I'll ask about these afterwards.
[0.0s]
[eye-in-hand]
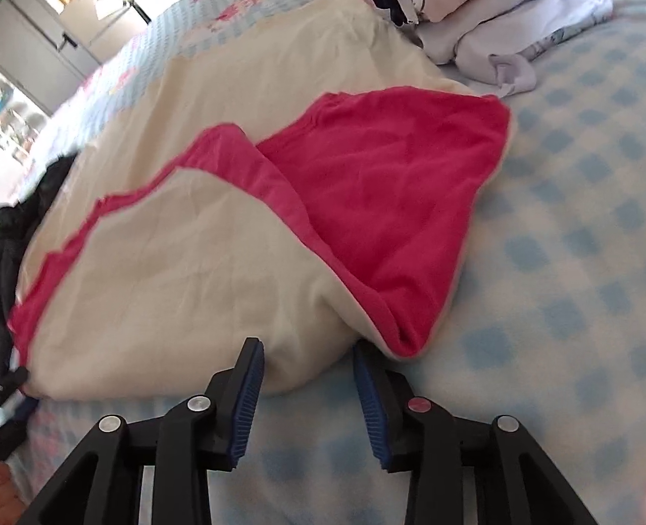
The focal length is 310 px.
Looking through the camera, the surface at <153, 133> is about 28.3cm away.
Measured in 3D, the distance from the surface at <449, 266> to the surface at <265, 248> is 8.6cm.
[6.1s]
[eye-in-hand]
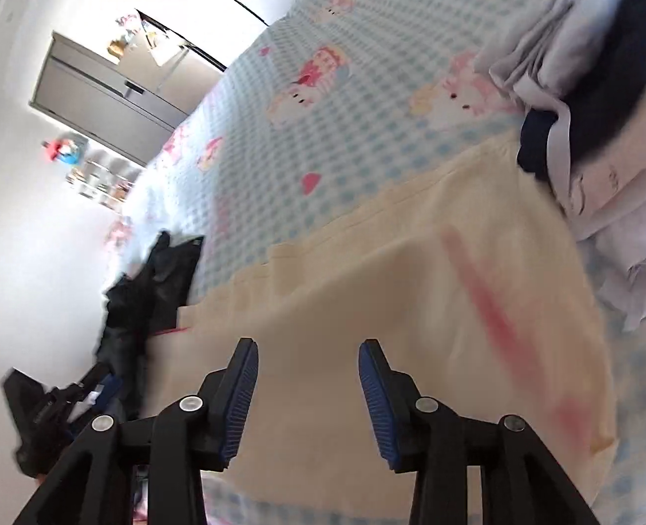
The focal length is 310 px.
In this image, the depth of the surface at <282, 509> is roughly 22.4cm.
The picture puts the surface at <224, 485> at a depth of 28.9cm.
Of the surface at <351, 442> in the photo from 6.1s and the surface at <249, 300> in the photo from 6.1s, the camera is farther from the surface at <249, 300> in the photo from 6.1s.
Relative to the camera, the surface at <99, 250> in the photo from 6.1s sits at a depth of 199.5cm.
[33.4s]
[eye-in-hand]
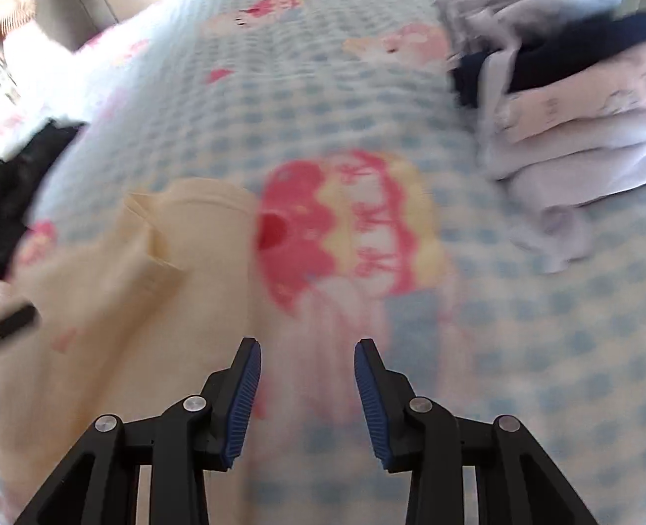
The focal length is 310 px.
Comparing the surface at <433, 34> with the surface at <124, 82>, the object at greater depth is the surface at <124, 82>.
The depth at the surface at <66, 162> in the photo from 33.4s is 31.7cm.
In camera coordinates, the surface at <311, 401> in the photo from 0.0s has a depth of 11.1cm.
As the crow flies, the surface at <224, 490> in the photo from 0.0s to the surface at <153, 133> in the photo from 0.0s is 34.3cm.
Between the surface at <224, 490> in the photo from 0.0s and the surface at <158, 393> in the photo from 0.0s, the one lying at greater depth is the surface at <158, 393> in the photo from 0.0s.
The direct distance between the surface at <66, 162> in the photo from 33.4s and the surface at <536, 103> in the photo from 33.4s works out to 55.0cm.
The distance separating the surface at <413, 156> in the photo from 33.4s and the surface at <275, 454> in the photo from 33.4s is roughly 20.8cm.
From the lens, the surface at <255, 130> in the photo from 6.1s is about 59.8cm away.
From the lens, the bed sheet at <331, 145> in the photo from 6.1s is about 41.1cm away.
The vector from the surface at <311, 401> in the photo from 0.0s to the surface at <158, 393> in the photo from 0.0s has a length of 8.6cm.
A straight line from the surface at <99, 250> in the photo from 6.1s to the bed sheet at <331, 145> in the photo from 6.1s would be 243.5cm long.
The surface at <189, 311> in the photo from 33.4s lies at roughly 13.5cm from the camera.
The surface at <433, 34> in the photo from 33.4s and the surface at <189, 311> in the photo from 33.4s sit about 40.1cm from each other.
